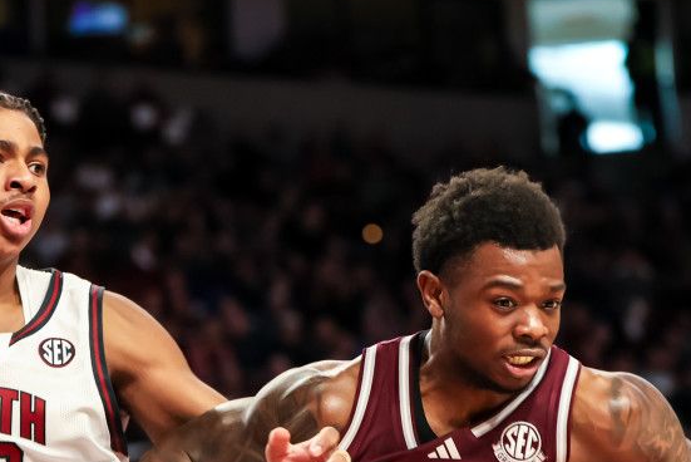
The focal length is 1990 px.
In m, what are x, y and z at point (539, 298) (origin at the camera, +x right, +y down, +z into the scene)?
(0.40, 0.14, 4.07)

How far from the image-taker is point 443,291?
4.19 metres

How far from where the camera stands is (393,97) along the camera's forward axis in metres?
20.9

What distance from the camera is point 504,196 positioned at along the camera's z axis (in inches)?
164

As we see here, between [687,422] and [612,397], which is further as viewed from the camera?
[687,422]

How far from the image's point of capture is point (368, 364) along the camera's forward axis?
425 cm

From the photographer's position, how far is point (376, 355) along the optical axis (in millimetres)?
4282

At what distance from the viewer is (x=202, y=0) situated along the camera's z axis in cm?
2017

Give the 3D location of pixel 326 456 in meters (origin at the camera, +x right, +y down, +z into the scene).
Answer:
(-0.04, 0.43, 3.80)

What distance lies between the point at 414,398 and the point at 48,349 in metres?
0.77

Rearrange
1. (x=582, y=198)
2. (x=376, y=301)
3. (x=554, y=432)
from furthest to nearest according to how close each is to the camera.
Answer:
(x=582, y=198), (x=376, y=301), (x=554, y=432)

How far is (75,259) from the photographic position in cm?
1423

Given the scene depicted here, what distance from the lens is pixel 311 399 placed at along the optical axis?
425 cm

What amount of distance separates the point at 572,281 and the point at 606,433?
13957 mm

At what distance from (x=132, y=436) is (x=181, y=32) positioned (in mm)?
7891

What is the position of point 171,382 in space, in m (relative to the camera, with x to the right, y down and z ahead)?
(-0.37, 0.32, 4.18)

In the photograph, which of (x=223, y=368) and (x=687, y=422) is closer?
(x=223, y=368)

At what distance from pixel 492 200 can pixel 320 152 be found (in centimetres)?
1454

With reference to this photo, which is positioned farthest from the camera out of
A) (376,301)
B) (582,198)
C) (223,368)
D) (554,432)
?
(582,198)

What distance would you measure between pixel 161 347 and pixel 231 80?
50.9 feet

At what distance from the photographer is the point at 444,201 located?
4.28 meters

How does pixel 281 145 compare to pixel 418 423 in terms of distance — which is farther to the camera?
pixel 281 145

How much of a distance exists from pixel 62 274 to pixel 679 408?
39.7 ft
